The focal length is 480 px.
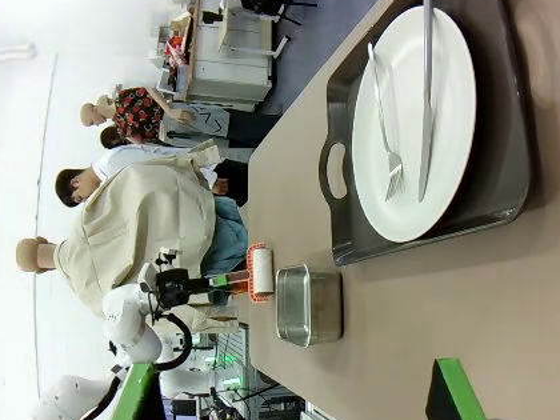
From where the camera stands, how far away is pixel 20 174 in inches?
149.39

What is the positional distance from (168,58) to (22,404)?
128.12 inches

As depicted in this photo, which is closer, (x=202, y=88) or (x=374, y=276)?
(x=374, y=276)

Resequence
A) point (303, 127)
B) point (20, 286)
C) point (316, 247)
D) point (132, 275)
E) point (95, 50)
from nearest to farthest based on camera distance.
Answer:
1. point (316, 247)
2. point (303, 127)
3. point (132, 275)
4. point (20, 286)
5. point (95, 50)

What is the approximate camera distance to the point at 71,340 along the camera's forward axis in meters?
3.773

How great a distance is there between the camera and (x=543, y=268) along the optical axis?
1.096 feet

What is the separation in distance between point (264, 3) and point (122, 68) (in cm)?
161.0

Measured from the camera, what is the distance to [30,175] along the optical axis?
3.816 meters

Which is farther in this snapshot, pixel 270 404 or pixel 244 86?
pixel 244 86

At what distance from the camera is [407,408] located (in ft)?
1.670

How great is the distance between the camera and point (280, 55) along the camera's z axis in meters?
4.053

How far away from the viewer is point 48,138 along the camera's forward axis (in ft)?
12.776

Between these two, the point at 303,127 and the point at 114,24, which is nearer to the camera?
the point at 303,127

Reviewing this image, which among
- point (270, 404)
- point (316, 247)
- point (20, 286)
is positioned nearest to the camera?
point (316, 247)

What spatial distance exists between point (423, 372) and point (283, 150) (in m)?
0.667

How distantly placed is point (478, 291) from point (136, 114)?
2.632 meters

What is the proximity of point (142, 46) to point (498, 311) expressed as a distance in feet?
14.546

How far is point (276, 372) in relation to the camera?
1043 millimetres

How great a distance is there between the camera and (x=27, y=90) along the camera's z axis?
3.872 m

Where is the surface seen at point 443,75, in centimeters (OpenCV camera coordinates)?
(16.0, -13.6, 45.0)

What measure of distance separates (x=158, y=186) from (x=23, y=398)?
2931mm

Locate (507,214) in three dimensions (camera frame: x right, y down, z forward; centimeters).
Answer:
(18.0, 0.1, 35.6)

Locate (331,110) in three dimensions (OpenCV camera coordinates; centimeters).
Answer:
(7.8, -15.4, 73.1)
